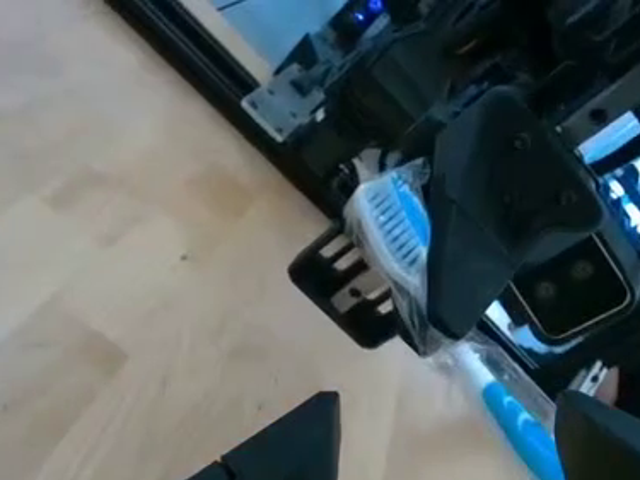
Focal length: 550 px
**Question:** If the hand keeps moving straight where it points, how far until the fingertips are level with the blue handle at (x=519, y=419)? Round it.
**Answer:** Close to 2 cm.

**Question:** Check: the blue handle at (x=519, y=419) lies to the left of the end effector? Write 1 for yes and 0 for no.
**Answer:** 0

